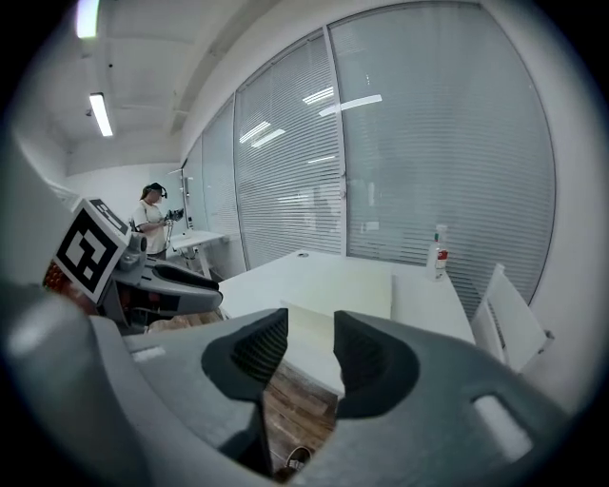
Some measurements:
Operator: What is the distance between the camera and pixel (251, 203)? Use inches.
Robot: I'd say 46.5 in.
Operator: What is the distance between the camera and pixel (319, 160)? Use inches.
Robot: I'd say 29.4 in.
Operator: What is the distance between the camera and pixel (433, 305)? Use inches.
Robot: I'd say 12.1 in.
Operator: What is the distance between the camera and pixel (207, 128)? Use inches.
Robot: I'd say 61.7 in.
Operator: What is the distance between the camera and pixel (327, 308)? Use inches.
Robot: I'd say 11.5 in.
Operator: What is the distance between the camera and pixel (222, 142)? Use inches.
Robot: I'd say 52.8 in.
